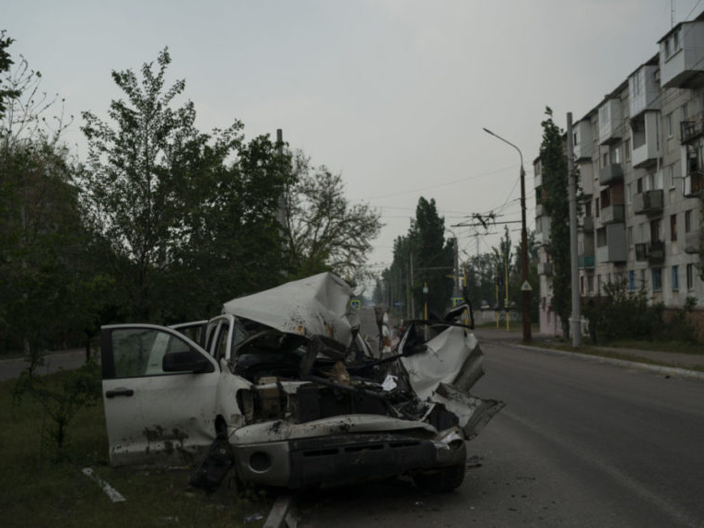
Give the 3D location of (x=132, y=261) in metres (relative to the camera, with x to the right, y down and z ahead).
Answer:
(-4.01, -0.05, 14.43)

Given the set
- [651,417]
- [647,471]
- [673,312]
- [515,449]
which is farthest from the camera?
[673,312]

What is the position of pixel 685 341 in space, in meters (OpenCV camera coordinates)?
(14.10, 3.28, 32.45)

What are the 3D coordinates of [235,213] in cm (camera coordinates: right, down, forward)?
(-262, -114, 1770)

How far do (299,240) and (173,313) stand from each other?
30.5 m

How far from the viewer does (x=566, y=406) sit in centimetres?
1276

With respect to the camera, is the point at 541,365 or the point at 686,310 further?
the point at 686,310

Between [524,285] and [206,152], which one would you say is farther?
[524,285]

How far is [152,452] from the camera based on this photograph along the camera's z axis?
305 inches

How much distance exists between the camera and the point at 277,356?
781cm

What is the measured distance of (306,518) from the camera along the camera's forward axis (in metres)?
6.38

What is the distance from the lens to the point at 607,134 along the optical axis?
51.6 metres

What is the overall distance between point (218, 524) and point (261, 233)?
504 inches

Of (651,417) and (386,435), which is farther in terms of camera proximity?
(651,417)

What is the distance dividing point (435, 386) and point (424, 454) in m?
1.15

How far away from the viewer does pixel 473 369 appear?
784cm

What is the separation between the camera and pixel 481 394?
15.0 m

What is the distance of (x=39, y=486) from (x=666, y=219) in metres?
41.5

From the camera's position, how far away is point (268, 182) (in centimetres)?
1965

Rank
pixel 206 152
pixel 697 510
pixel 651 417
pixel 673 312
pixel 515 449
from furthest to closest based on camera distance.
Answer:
1. pixel 673 312
2. pixel 206 152
3. pixel 651 417
4. pixel 515 449
5. pixel 697 510

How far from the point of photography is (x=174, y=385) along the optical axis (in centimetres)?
773

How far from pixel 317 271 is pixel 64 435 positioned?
1214 inches

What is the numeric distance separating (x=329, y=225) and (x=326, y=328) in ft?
130
